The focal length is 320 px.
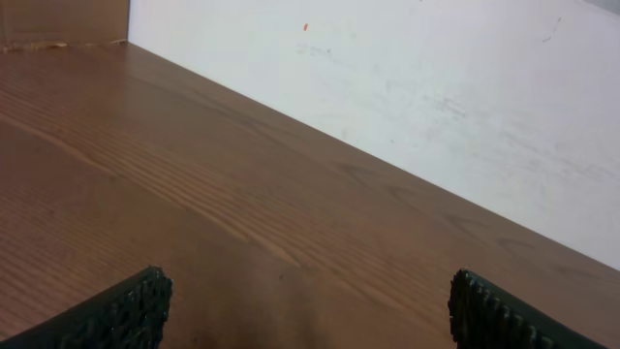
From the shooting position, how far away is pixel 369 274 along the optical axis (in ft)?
1.135

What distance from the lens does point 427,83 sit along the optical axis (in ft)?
1.719

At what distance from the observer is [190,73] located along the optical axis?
602 mm

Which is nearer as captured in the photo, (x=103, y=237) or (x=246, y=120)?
(x=103, y=237)

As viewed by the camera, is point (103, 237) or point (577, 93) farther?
point (577, 93)

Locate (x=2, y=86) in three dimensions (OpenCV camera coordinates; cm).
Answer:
(-37.0, -10.4, 37.1)

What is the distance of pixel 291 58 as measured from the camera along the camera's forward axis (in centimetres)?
55.0

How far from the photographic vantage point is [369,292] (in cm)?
32.7

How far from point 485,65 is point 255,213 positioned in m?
0.425

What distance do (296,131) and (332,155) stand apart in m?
0.083

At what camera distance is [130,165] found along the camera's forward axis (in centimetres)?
34.6

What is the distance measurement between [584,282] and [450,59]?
425 millimetres

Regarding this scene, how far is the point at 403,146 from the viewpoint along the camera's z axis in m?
0.580

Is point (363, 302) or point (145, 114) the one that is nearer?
point (363, 302)

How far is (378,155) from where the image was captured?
1.962 ft

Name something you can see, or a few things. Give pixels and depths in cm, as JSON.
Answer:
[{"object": "plain white wall", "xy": [437, 79], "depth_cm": 51.7}]

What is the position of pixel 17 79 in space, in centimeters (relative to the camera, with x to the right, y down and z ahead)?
(-37.4, -12.1, 39.4)

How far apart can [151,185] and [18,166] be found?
4.44 inches
